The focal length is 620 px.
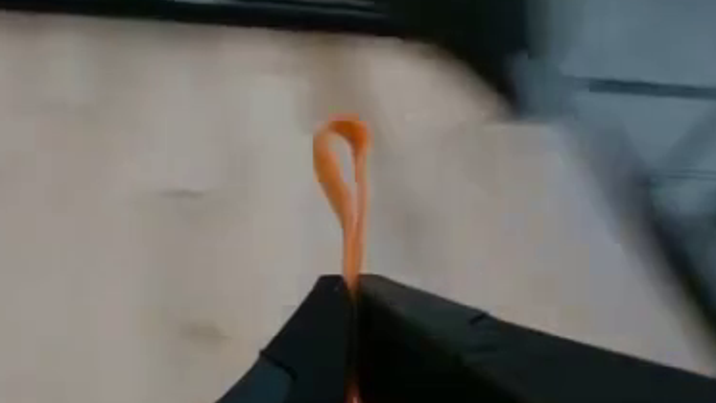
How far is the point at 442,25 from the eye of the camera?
18.1 centimetres

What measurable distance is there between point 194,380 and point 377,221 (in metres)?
0.156

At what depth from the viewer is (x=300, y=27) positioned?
509 millimetres

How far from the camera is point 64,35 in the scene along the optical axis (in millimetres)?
429

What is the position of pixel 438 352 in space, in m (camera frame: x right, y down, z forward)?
(0.009, 0.017, 0.072)

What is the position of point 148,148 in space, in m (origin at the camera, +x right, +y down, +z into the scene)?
(-0.134, -0.034, 0.384)

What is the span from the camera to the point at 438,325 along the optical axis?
0.259 ft

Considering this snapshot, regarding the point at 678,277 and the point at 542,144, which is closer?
the point at 678,277

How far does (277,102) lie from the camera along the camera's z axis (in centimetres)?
44.5

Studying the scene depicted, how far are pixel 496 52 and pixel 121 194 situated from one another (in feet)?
0.848

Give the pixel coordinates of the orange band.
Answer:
[338, 181]

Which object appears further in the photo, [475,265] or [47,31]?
[47,31]

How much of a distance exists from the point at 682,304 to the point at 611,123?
1498mm

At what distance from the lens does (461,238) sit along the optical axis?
1.351ft

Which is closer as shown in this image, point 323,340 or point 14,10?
point 323,340

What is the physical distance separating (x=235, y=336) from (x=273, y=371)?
0.868 ft

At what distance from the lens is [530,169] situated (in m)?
0.475

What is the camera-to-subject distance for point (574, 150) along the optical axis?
50.6cm
